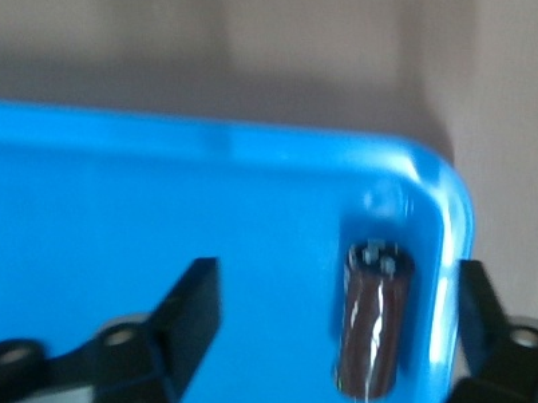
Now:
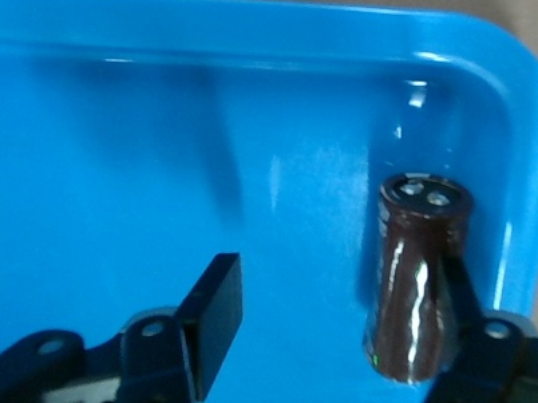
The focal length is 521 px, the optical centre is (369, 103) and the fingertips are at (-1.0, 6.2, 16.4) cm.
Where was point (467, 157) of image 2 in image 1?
[412, 234]
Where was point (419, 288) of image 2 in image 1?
[372, 331]
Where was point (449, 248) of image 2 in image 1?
[395, 303]
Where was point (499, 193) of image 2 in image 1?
[431, 265]
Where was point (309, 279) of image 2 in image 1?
[291, 320]
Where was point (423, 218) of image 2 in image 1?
[374, 281]
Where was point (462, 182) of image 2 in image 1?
[408, 252]
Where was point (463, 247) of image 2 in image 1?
[406, 303]
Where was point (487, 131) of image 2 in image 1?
[424, 219]
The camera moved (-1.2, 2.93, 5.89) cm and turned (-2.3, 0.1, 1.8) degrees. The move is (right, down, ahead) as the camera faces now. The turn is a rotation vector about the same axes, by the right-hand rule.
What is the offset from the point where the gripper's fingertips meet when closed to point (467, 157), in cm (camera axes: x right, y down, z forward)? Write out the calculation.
Match in image 1: (412, 234)
Lens distortion: small
With the camera's turn undone = (412, 234) rotated by (2.3, -0.1, -1.8) degrees = (414, 211)
Disparity in y = 211 - 157 = 54 px
Pixels from centre = 211 - 103 = 108 px
Depth = (focal length * move down - pixels from centre * move ahead) / disparity = (521 * 2.93 - 108 * 5.89) / 54 = (1526.53 - 636.12) / 54 = 890.41 / 54 = 16.5 cm
Right of the camera = (x - centre x) * depth / focal length = (467 - 369) * 16.5 / 521 = 3.1 cm
Down from the camera = (y - centre y) * depth / focal length = (157 - 103) * 16.5 / 521 = 1.7 cm
Offset = (right, down, depth) - fingertips = (3.1, 1.7, 16.5) - (-1.0, 6.2, 16.4) = (4.1, -4.5, 0.1) cm
Between the fingers? no
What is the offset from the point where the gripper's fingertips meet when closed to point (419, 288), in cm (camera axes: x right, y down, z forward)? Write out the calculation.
Match in image 1: (372, 331)
Lens distortion: small
With the camera's turn undone = (372, 331) rotated by (2.3, -0.1, -1.8) degrees = (378, 306)
Disparity in x = 378 - 419 = -41 px
Pixels from centre = 378 - 369 = 9 px
Depth = (focal length * move right - pixels from centre * move ahead) / disparity = (521 * (-1.2) - 9 * 5.89) / (-41) = (-625.2 - 53.01) / (-41) = -678.21 / (-41) = 16.5 cm
Right of the camera = (x - centre x) * depth / focal length = (419 - 369) * 16.5 / 521 = 1.6 cm
Down from the camera = (y - centre y) * depth / focal length = (288 - 103) * 16.5 / 521 = 5.9 cm
Offset = (right, down, depth) - fingertips = (1.6, 5.9, 16.5) - (-1.0, 6.2, 16.4) = (2.6, -0.3, 0.1) cm
Between the fingers? maybe
